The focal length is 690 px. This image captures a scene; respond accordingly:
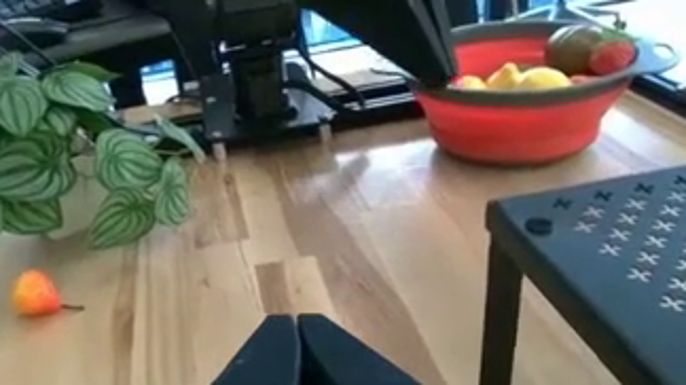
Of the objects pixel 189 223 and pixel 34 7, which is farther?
pixel 34 7

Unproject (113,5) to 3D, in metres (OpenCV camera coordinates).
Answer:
(-0.355, -0.290, 1.032)

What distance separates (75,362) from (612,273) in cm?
32.4

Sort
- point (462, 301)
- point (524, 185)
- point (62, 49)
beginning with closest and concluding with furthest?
point (462, 301), point (524, 185), point (62, 49)

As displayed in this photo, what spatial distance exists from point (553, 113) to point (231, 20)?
28.9cm

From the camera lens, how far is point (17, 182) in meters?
0.48

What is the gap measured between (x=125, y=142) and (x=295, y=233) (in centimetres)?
15.1

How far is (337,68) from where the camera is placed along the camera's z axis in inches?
33.10

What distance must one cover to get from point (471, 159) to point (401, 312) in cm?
21.8

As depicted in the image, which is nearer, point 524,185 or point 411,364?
point 411,364

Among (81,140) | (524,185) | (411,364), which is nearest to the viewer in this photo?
(411,364)

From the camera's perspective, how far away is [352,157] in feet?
2.16

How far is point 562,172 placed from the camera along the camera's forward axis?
59.4cm

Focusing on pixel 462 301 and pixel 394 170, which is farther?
pixel 394 170

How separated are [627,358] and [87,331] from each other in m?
0.35

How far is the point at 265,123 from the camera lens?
2.282 feet

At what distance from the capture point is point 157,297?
473 millimetres

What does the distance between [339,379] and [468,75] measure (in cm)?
64.0

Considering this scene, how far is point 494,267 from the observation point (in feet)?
0.94

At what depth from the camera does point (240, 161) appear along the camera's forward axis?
66.8 cm

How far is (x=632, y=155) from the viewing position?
0.61m

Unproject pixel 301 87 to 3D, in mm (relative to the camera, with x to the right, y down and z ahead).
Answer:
(-47, -113, 747)

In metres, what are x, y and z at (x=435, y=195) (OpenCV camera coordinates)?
(0.072, 0.003, 0.576)
